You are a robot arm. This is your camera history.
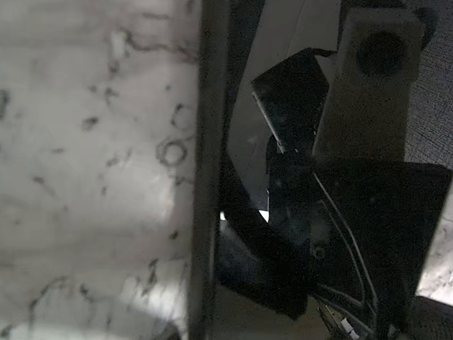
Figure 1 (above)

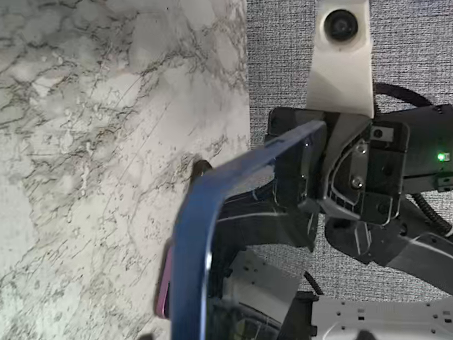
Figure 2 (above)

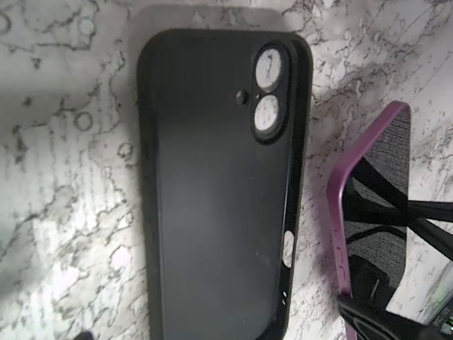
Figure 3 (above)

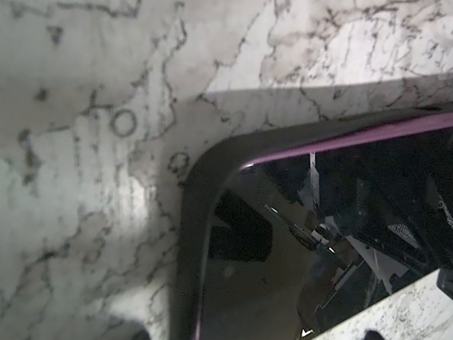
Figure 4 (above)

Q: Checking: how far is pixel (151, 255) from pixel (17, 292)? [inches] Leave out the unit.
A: 1.1
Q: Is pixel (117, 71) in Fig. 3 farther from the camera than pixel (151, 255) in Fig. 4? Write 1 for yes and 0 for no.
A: 1
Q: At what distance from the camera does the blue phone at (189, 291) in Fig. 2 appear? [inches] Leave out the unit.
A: 2.7
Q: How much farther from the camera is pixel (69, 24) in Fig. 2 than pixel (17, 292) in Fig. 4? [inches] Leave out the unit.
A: 6.9
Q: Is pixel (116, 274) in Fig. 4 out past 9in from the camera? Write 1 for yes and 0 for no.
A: 0
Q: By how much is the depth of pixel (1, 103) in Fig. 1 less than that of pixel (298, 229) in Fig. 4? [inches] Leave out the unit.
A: 1.6
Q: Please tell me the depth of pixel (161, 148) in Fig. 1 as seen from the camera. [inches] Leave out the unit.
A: 2.8
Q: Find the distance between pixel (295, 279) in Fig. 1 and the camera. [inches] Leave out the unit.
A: 3.9
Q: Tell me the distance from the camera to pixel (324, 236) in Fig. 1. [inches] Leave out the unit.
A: 3.5
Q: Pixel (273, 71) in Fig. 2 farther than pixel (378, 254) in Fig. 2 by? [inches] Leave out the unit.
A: 15.9
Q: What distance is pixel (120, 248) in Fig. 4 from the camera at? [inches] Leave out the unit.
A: 3.3
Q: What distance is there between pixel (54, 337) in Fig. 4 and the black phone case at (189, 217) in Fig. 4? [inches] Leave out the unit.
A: 1.5
